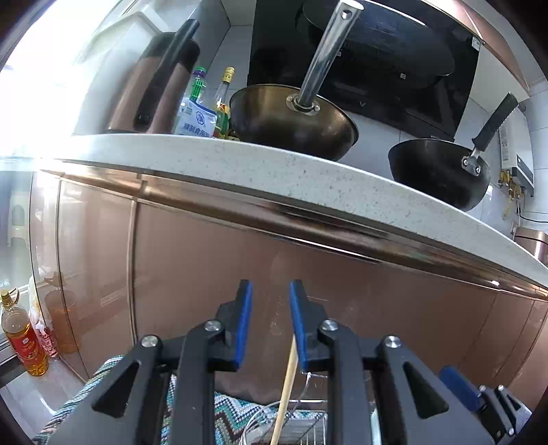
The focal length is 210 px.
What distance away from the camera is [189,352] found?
0.199ft

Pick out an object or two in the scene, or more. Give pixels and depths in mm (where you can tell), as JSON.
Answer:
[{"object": "white speckled countertop", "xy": [274, 171], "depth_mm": 194}, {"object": "wooden chopstick", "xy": [285, 387]}, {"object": "wire utensil rack", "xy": [301, 424]}]

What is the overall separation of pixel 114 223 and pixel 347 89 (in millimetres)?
823

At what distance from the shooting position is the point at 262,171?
0.195 meters

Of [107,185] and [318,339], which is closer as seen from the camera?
[318,339]

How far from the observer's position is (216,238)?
21.6 cm

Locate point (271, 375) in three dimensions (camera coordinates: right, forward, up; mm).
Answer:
(0, 233, -193)

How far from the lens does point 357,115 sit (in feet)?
2.298

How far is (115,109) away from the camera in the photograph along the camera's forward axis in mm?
267

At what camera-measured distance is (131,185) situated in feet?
0.730

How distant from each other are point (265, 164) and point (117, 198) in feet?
0.677

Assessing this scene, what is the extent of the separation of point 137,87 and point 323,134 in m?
0.380

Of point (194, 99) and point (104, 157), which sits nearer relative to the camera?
point (104, 157)

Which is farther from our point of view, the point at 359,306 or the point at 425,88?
the point at 425,88

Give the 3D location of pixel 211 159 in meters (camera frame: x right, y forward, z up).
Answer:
(-0.061, 0.200, 0.073)

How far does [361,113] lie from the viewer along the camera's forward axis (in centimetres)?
67.9

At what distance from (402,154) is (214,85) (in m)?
0.814

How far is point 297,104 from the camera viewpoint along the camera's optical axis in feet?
1.069
